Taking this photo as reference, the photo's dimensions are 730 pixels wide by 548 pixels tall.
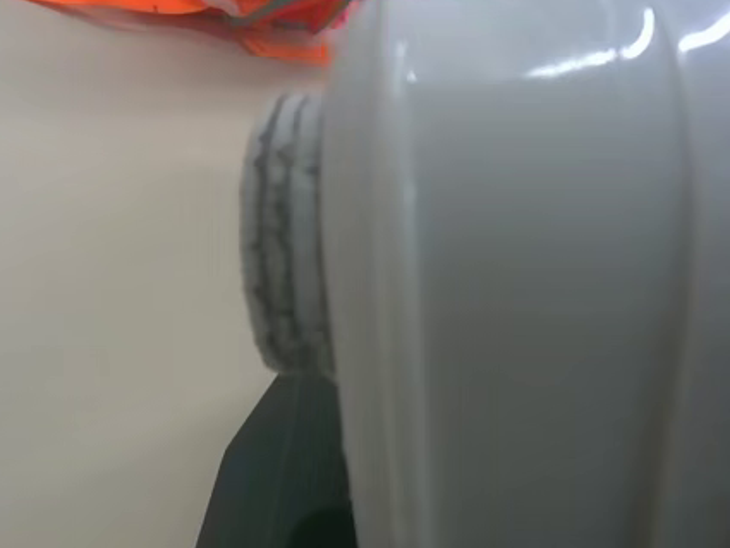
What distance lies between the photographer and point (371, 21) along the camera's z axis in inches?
2.23

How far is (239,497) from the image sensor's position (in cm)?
6.2

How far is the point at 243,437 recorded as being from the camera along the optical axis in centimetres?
6.8

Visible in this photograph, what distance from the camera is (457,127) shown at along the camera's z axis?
5.0 centimetres

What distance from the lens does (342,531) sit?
59 millimetres

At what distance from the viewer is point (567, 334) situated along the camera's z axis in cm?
5.0

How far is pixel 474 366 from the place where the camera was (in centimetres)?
5.1
